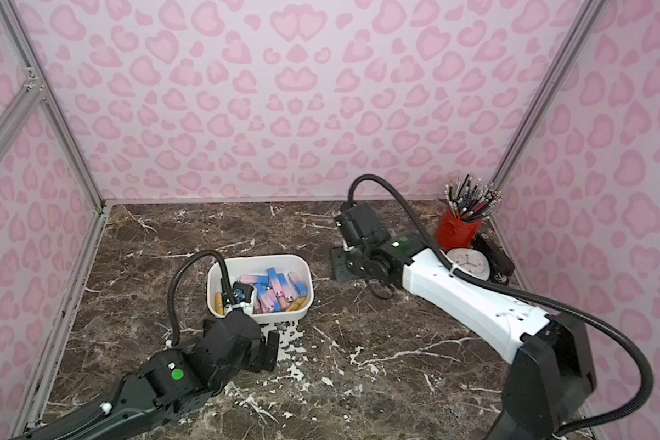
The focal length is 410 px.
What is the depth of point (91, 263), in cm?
111.4
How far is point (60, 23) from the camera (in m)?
0.883
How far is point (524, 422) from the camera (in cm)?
49.2
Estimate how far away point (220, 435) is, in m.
0.824
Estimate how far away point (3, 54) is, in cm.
86.6
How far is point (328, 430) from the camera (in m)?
0.827
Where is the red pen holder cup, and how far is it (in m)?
(452, 232), 1.055 m
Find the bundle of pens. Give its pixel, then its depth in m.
(468, 199), 1.047 m
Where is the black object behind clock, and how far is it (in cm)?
(500, 263), 103.1 cm
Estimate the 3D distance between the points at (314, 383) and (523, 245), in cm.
72.3
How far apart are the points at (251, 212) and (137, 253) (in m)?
0.340
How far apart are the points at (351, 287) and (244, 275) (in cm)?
27.7
